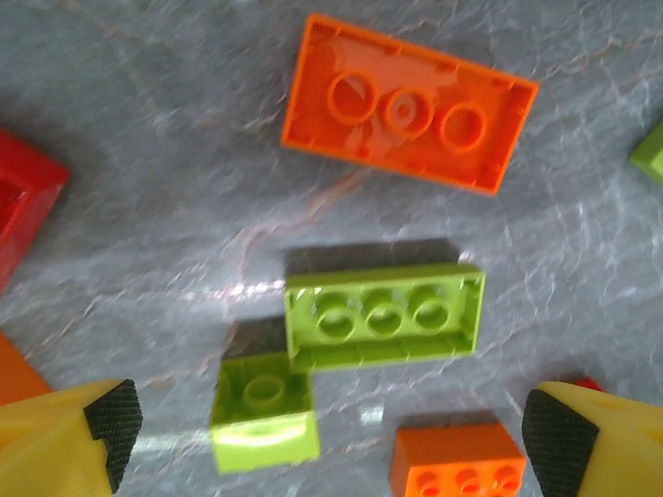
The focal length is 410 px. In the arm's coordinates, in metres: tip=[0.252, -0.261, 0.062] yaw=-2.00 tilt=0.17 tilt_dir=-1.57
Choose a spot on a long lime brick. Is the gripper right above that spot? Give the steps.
Long lime brick: at (383, 317)
Where the gripper would land: (311, 309)
Error right in the picture ≈ 0.025 m
Error up in the picture ≈ -0.007 m
Picture right, in the arm's axes = (cos(yaw), sin(yaw)) = (cos(-2.00), sin(-2.00)) = (-0.416, -0.909)
Picture up, in the arm's axes = (-sin(yaw), cos(yaw)) = (0.909, -0.416)
Move = error right · picture right + error up · picture up = 0.025 · (-0.416, -0.909) + (-0.007) · (0.909, -0.416) = (-0.017, -0.020) m
New position = tip + move = (0.252, -0.261) + (-0.017, -0.020) = (0.235, -0.281) m
Length of the move = √((-0.017)² + (-0.020)²) = 0.026 m
Lined up (within 0.02 m)? 0.026 ≥ 0.02, so no
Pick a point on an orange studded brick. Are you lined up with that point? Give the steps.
Orange studded brick: at (459, 466)
Where the gripper would land: (311, 309)
Error right in the picture ≈ 0.054 m
Error up in the picture ≈ -0.070 m
Picture right, in the arm's axes = (cos(yaw), sin(yaw)) = (cos(-2.00), sin(-2.00)) = (-0.416, -0.909)
Picture up, in the arm's axes = (-sin(yaw), cos(yaw)) = (0.909, -0.416)
Move = error right · picture right + error up · picture up = 0.054 · (-0.416, -0.909) + (-0.070) · (0.909, -0.416) = (-0.086, -0.020) m
New position = tip + move = (0.252, -0.261) + (-0.086, -0.020) = (0.166, -0.281) m
Length of the move = √((-0.086)² + (-0.020)²) = 0.088 m
Lined up (within 0.02 m)? 0.088 ≥ 0.02, so no
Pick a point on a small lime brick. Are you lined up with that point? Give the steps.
Small lime brick: at (261, 411)
Where the gripper would land: (311, 309)
Error right in the picture ≈ -0.018 m
Error up in the picture ≈ -0.024 m
Picture right, in the arm's axes = (cos(yaw), sin(yaw)) = (cos(-2.00), sin(-2.00)) = (-0.416, -0.909)
Picture up, in the arm's axes = (-sin(yaw), cos(yaw)) = (0.909, -0.416)
Move = error right · picture right + error up · picture up = -0.018 · (-0.416, -0.909) + (-0.024) · (0.909, -0.416) = (-0.014, 0.026) m
New position = tip + move = (0.252, -0.261) + (-0.014, 0.026) = (0.238, -0.235) m
Length of the move = √((-0.014)² + 0.026²) = 0.030 m
Lined up (within 0.02 m)? 0.030 ≥ 0.02, so no
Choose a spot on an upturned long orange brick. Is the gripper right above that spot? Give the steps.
Upturned long orange brick: at (409, 101)
Where the gripper would land: (311, 309)
Error right in the picture ≈ 0.029 m
Error up in the picture ≈ 0.063 m
Picture right, in the arm's axes = (cos(yaw), sin(yaw)) = (cos(-2.00), sin(-2.00)) = (-0.416, -0.909)
Picture up, in the arm's axes = (-sin(yaw), cos(yaw)) = (0.909, -0.416)
Move = error right · picture right + error up · picture up = 0.029 · (-0.416, -0.909) + 0.063 · (0.909, -0.416) = (0.045, -0.053) m
New position = tip + move = (0.252, -0.261) + (0.045, -0.053) = (0.297, -0.314) m
Length of the move = √(0.045² + (-0.053)²) = 0.070 m
Lined up (within 0.02 m)? 0.070 ≥ 0.02, so no
